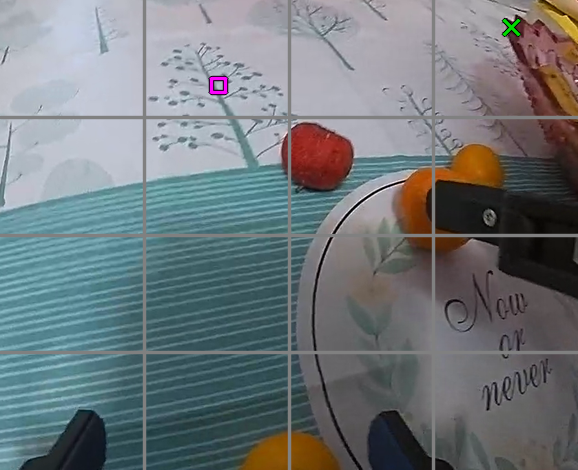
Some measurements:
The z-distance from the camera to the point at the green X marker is 257 millimeters.
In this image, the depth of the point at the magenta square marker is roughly 247 millimeters.
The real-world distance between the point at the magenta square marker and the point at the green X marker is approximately 219 millimeters.
